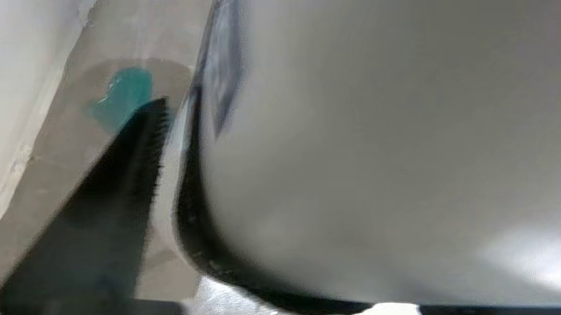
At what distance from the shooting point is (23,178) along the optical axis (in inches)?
8.47

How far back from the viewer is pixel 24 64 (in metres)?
0.21

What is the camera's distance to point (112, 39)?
0.25 meters

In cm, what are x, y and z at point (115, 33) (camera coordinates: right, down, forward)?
(-10.7, -8.1, 24.8)

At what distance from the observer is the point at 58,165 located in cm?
22.2

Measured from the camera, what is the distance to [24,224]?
211 millimetres

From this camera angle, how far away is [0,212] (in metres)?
0.21

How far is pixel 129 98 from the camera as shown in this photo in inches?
9.55

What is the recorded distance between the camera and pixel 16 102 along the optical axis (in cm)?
20.8

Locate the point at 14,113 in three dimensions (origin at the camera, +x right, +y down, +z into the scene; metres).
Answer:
(-0.147, -0.024, 0.208)

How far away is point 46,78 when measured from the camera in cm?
22.8

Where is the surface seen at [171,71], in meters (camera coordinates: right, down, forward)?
(-0.071, -0.056, 0.253)
